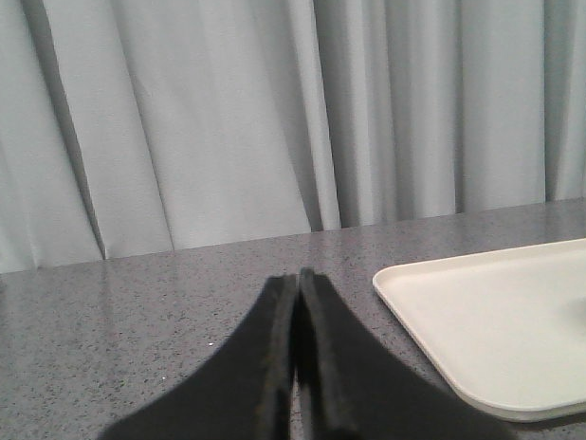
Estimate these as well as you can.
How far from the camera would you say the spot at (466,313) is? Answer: Around 0.37 m.
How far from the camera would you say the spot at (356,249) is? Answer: Around 0.56 m.
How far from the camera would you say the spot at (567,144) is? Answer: Around 0.67 m.
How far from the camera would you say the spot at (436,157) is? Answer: Around 0.66 m.
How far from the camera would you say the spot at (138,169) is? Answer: Around 0.60 m.
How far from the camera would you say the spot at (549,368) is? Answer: Around 0.30 m.
